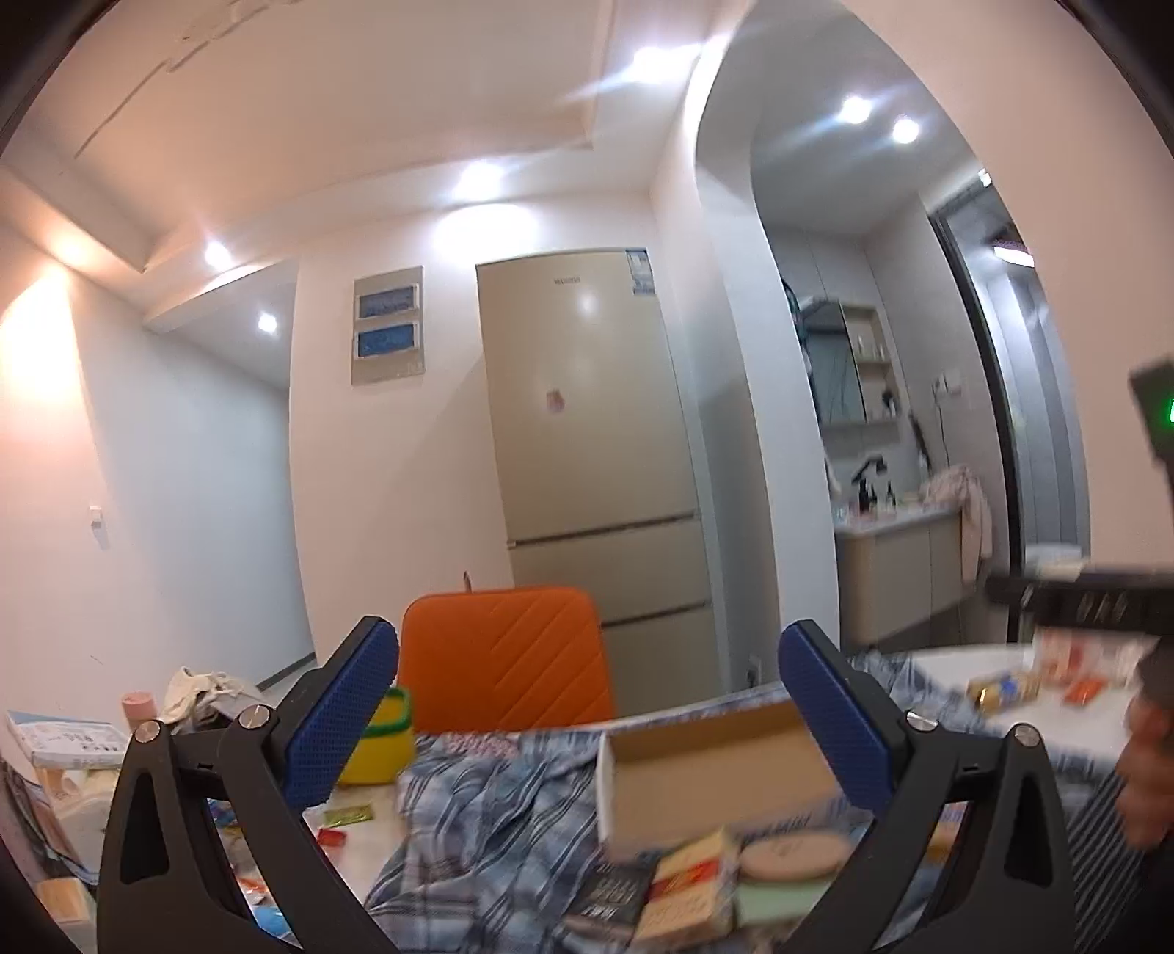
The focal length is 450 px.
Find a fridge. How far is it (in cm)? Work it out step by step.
Position in the image: (585, 402)
Opposite edges: (502, 497), (691, 468)
Size in the image = √((691 − 502)² + (497 − 468)²) = 191 px
Real size ≈ 50.7 cm
Distance from the camera = focal length × real size / size in the image = 450 × 50.7 / 191 = 119.5 cm
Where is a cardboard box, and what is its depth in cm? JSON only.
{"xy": [748, 770], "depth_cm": 36.0}
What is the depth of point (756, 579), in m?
1.425
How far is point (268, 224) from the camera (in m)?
1.432
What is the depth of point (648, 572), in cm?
115.7
